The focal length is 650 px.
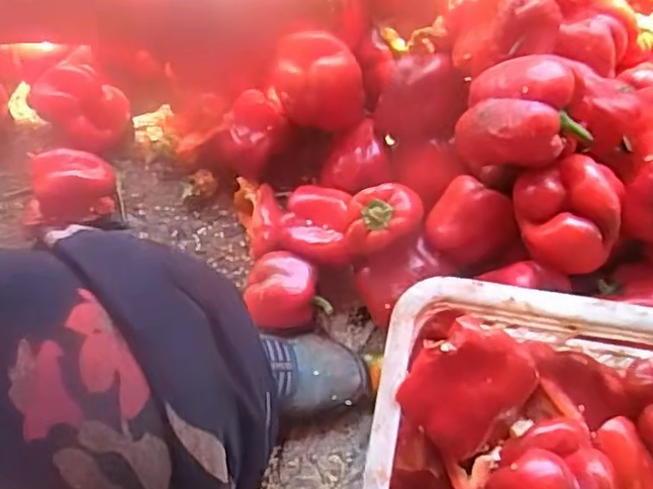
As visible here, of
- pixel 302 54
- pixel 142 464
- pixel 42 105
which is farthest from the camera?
pixel 42 105

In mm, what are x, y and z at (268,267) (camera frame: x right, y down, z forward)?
(-61, 24, 680)

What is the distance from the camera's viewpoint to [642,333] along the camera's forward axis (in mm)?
432

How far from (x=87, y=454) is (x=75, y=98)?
60.5 cm

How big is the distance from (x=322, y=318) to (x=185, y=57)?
36.7 centimetres

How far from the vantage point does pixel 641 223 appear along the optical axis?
1.828ft

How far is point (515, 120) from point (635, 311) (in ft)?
0.634

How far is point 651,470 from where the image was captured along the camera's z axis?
41.5cm

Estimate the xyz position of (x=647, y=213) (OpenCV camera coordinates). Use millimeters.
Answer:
(274, -26, 553)

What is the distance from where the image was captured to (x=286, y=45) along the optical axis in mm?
683

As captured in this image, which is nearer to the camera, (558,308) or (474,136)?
(558,308)

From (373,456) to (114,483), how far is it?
20.3 centimetres

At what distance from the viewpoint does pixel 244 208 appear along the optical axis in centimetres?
77.8

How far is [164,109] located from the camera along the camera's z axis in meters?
0.812

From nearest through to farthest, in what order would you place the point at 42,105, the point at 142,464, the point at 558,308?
the point at 142,464, the point at 558,308, the point at 42,105

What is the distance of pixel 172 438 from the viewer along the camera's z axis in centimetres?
24.2

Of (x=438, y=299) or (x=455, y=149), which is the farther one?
(x=455, y=149)

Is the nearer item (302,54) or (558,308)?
(558,308)

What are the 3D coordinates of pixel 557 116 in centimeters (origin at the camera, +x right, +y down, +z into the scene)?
(18.7, -10.3, 52.3)

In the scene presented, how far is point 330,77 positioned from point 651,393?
1.351 feet

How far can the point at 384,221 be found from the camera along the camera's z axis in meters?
0.631

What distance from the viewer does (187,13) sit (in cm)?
75.9

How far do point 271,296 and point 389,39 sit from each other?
0.320 m
